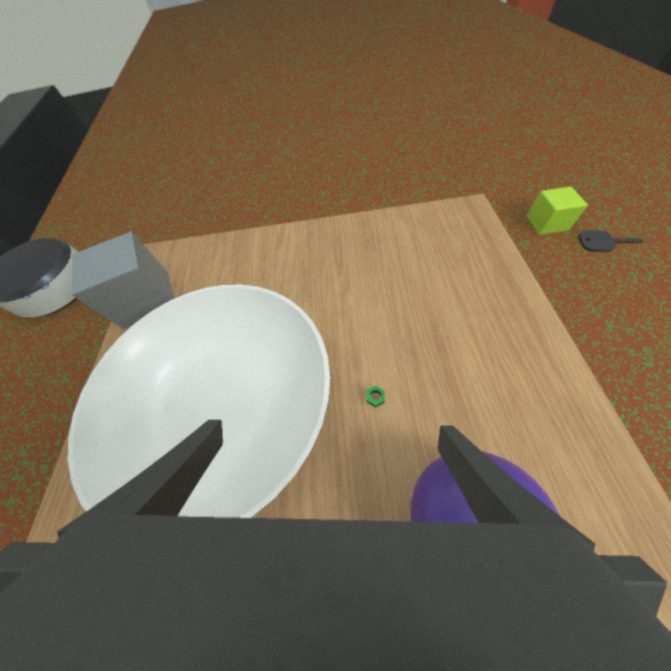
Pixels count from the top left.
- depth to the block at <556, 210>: 24.7 cm
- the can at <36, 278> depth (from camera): 26.0 cm
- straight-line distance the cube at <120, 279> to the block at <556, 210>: 38.0 cm
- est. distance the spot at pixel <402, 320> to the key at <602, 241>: 20.5 cm
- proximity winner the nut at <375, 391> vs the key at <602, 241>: The nut
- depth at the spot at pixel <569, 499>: 16.2 cm
